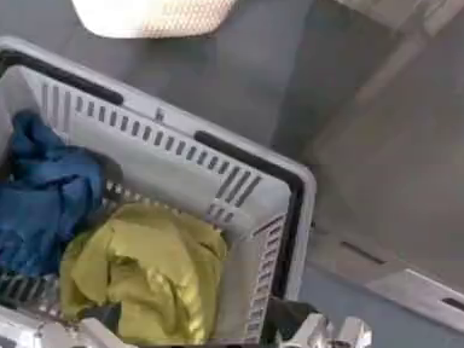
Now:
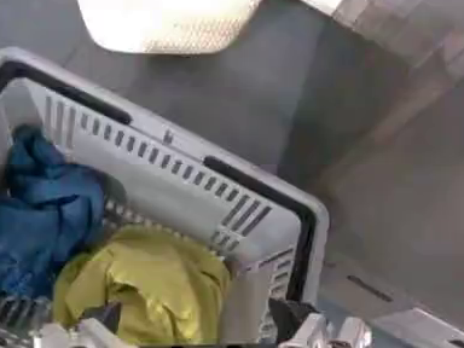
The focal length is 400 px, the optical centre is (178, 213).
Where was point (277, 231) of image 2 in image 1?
[268, 200]
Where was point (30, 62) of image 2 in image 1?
[25, 50]
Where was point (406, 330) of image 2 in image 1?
[399, 291]
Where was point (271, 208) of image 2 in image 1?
[261, 178]
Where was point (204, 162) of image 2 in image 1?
[195, 137]
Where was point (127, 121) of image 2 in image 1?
[119, 101]
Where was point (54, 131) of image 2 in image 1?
[52, 115]
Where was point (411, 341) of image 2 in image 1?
[406, 303]
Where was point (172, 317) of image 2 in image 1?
[172, 285]
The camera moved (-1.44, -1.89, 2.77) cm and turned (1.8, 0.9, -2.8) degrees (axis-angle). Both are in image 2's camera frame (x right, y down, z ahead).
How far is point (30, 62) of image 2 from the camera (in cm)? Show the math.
Match in image 1: (25, 50)
Lens distortion: small
With the camera's turn undone = (25, 50) rotated by (-1.8, -0.9, 2.8) degrees = (28, 56)
Shift in y = 56 − 62 = -6 px, too small to triangulate
Depth by eye ≈ 49.9 cm
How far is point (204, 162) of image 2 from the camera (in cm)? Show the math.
Match in image 1: (195, 137)
Lens distortion: small
With the camera's turn undone = (195, 137) rotated by (-1.8, -0.9, 2.8) degrees = (192, 151)
Shift in x = 192 − 204 = -12 px
Pixels from centre = 192 − 178 = 14 px
Depth = (focal length × move right − pixels from centre × move ahead) / shift = (400 × (-1.44) − 14 × 2.77) / (-12) = (-576 − 38.78) / (-12) = -614.78 / (-12) = 51.2 cm
